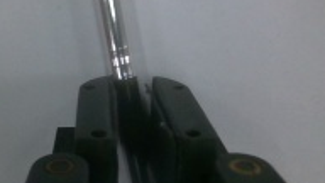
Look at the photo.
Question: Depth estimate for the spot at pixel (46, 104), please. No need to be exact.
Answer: It's 4 inches away.

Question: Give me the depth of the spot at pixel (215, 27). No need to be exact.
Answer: It's about 4 inches away.

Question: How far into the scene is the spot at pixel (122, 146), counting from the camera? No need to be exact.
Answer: Depth: 4 inches.

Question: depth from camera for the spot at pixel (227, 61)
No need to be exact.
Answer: Estimated at 4 inches.

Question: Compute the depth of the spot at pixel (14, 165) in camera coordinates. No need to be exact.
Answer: Maybe 4 inches.

